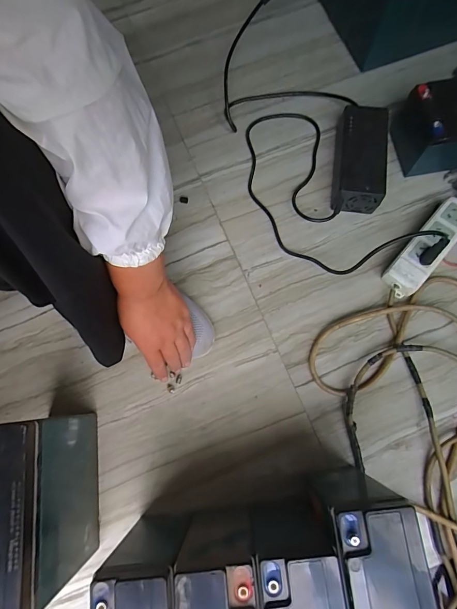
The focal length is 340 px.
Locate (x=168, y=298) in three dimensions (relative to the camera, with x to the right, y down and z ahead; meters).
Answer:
(-0.071, -0.007, 0.408)

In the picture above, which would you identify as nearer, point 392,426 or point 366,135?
point 392,426

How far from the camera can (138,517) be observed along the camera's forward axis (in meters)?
0.470

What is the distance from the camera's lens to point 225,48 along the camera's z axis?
0.682 metres

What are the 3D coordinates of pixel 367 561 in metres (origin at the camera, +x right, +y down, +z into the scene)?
(0.123, 0.227, 0.303)

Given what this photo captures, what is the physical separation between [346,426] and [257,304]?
21.8 cm

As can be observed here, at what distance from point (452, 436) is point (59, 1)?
0.605 m

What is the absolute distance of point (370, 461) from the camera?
482 mm

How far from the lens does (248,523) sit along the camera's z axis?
394 millimetres

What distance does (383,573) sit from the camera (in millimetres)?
302

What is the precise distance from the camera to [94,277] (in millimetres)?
313

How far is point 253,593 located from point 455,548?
0.313 metres

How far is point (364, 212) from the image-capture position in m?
0.578

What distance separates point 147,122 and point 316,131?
0.482 meters

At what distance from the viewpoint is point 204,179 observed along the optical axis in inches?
23.89

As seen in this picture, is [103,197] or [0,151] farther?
[103,197]

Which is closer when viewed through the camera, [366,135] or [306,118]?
[366,135]

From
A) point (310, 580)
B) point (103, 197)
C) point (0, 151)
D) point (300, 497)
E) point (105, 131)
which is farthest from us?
point (300, 497)

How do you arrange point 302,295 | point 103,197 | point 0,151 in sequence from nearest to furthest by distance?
point 0,151, point 103,197, point 302,295

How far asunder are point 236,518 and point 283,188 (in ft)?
1.654

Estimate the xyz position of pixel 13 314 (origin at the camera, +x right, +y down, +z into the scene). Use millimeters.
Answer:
(-346, 15, 551)

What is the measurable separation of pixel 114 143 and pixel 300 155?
1.555ft

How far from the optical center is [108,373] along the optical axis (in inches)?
20.57
